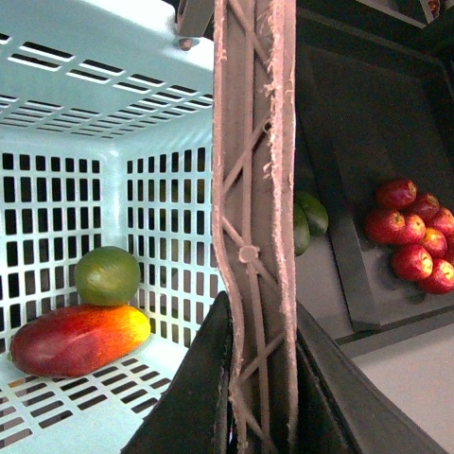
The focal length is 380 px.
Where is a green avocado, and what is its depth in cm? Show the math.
Location: (109, 275)
Edge pixels: (74, 276), (140, 276)
Span in the image = 140 − 74 = 66 px
Physical span ≈ 5.8 cm
Distance = focal length × physical span ÷ span in the image = 380 × 5.8 ÷ 66 = 33.4 cm
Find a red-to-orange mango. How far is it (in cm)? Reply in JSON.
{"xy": [79, 339], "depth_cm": 30.9}
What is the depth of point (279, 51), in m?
0.07
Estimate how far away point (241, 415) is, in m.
0.07
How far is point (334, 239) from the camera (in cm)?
71.2
